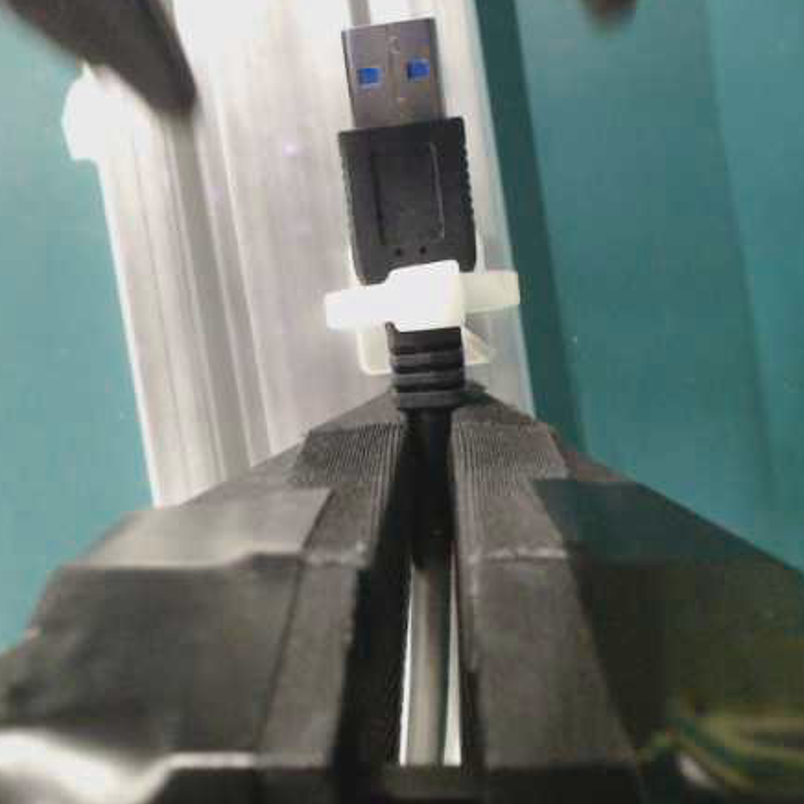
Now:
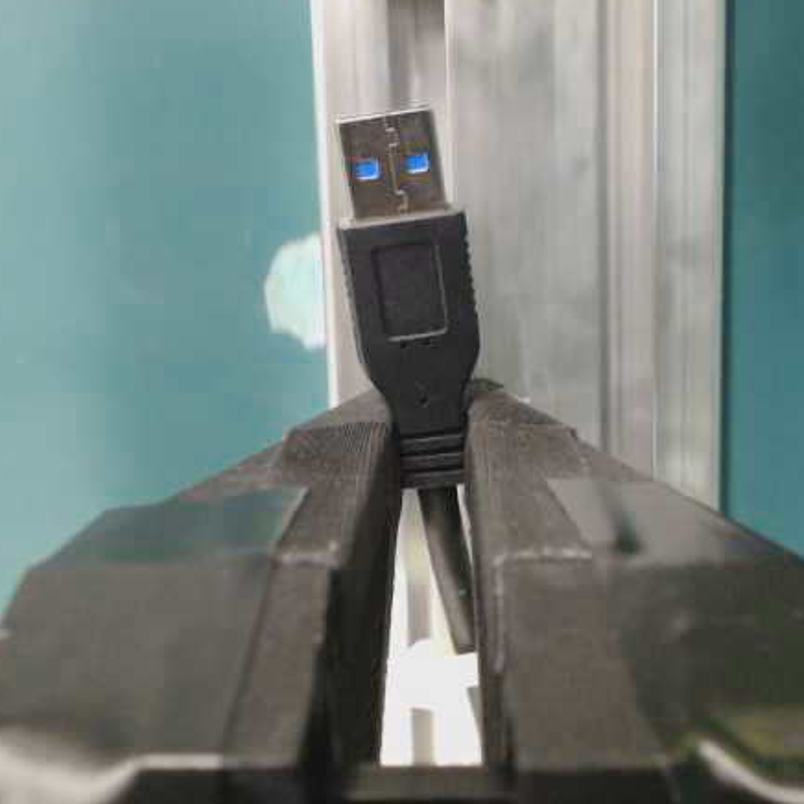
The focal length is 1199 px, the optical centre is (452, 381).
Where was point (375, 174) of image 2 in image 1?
moved
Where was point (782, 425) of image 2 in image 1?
[596, 188]
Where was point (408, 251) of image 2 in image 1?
moved
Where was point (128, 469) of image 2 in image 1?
out of view
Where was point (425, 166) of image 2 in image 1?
moved
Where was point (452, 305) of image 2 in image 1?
moved
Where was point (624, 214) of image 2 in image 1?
out of view
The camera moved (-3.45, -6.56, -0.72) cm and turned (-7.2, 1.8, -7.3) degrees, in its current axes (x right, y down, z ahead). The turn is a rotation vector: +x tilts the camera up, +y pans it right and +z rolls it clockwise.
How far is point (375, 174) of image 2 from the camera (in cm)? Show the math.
Same point in image 1: it moved, so can't triangulate
Depth ≈ 14.3 cm
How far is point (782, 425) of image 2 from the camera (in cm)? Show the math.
Same point in image 1: (596, 188)
Lens distortion: small
Without the rotation = (596, 188) rotated by (7.2, -1.8, 7.3) degrees = (595, 49)
Parallax in y = 49 − 425 = -376 px
Pixels from centre = 49 − 381 = -332 px
Depth = (focal length × move down − pixels from centre × move ahead) / parallax = (1199 × (-6.56) − (-332) × (-0.72)) / (-376) = (-7865.44 − 239.04) / (-376) = -8104.48 / (-376) = 21.6 cm
